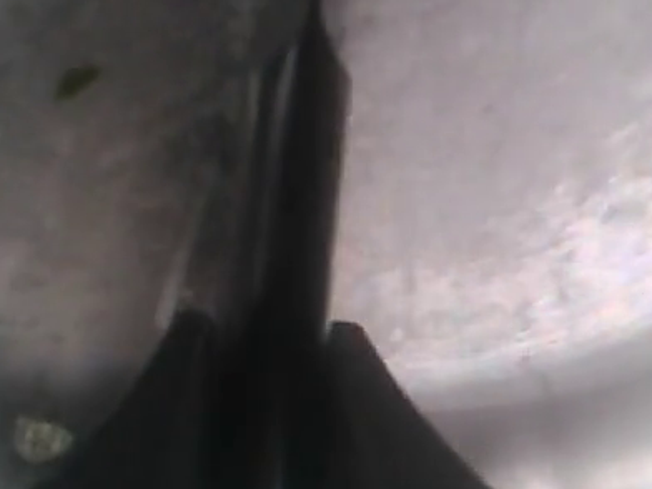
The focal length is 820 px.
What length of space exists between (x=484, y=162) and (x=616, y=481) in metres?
0.074

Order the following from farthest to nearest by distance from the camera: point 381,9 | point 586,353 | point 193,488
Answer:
point 586,353 → point 381,9 → point 193,488

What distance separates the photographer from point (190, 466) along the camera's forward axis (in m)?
0.084

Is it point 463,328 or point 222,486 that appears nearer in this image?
point 222,486

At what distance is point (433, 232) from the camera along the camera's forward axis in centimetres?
13.2

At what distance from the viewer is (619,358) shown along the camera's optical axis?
148 millimetres

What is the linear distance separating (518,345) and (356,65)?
0.058m

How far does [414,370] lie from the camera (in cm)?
14.5

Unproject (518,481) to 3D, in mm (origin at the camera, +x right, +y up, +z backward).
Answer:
(36, -44, -160)

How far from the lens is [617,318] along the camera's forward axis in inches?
5.65

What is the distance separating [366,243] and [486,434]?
0.153 feet

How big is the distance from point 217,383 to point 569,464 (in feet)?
0.284

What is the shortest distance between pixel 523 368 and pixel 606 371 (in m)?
0.015

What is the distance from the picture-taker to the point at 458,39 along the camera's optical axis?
116mm

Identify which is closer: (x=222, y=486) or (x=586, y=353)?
(x=222, y=486)

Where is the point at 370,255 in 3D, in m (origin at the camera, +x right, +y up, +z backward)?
(0.007, -0.002, -0.133)

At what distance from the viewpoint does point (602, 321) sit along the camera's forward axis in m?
0.144

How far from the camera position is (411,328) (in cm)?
14.1

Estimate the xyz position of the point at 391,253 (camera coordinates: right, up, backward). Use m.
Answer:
(0.010, -0.001, -0.133)

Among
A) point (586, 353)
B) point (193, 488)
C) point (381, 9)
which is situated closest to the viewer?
point (193, 488)

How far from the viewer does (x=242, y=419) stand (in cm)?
9.2
